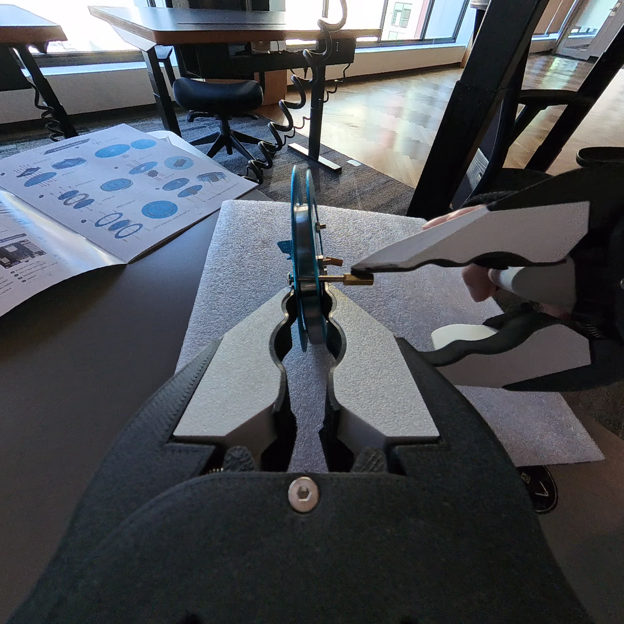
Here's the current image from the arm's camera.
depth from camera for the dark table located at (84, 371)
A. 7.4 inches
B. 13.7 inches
A. 7.4 inches
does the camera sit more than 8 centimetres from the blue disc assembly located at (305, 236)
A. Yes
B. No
A. Yes
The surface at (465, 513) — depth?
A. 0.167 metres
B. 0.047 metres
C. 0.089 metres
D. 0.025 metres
B. 0.047 metres
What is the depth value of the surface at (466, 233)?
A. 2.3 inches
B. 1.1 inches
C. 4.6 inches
C. 4.6 inches
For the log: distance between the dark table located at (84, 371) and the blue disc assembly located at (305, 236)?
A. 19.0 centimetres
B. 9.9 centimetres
A. 19.0 centimetres
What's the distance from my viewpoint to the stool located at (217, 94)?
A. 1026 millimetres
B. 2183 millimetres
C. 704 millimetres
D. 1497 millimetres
D. 1497 millimetres
